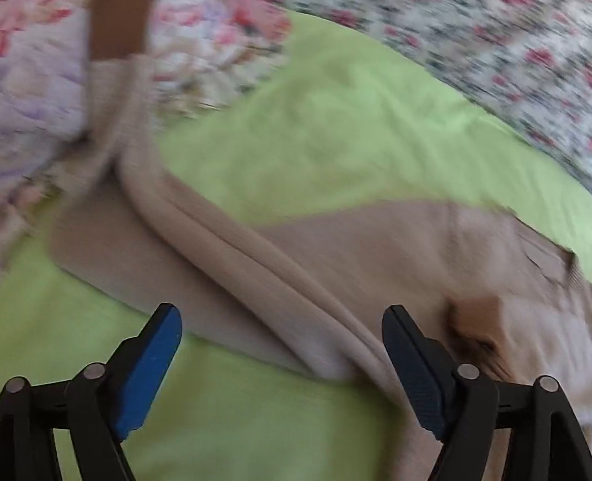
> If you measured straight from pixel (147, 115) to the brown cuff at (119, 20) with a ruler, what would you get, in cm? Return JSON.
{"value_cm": 8.3}
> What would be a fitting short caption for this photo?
Robot gripper above a long-sleeved top
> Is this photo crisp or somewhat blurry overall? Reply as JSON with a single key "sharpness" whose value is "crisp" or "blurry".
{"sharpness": "blurry"}
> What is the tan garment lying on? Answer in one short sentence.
The tan garment is lying on a light green cloth.
